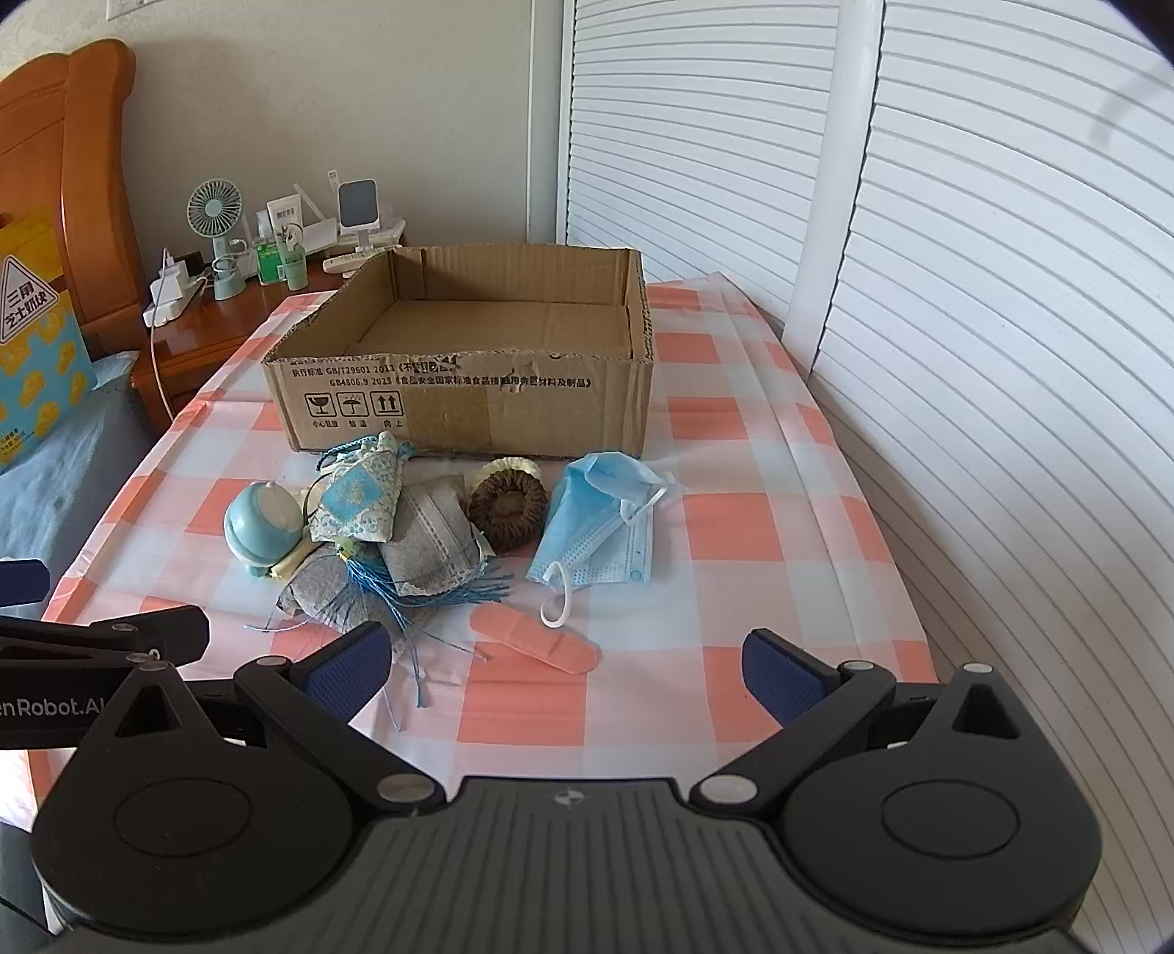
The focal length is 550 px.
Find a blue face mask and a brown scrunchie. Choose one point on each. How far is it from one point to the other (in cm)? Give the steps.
Blue face mask: at (596, 534), depth ≈ 29.3 cm
Brown scrunchie: at (507, 505), depth ≈ 30.6 cm
Offset across the image ≈ 5.2 cm
Depth offset = 30.6 − 29.3 = 1.3 cm
Straight-line distance = √(offset across the image² + depth offset²) = √(5.2² + 1.3²) = 5.4 cm
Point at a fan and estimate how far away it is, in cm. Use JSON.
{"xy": [213, 207], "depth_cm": 64.7}
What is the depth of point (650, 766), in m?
0.211
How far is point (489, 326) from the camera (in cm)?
47.7
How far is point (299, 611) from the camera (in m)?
0.266
